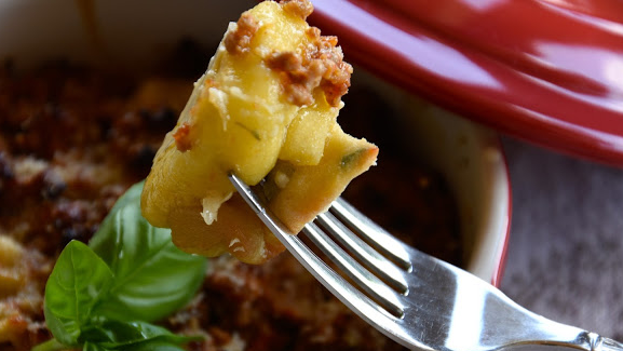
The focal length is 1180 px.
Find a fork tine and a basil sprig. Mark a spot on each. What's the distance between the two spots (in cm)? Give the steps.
Fork tine: pixel (324, 270), depth ≈ 28.1 cm
Basil sprig: pixel (124, 314), depth ≈ 29.9 cm
Gap in the image plane ≈ 5.1 cm
Depth gap = 29.9 - 28.1 = 1.8 cm
Total distance = √(gap in the image plane² + depth gap²) = √(5.1² + 1.8²) = 5.4 cm
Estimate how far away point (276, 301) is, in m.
0.326
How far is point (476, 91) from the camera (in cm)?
32.5
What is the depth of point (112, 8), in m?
0.374
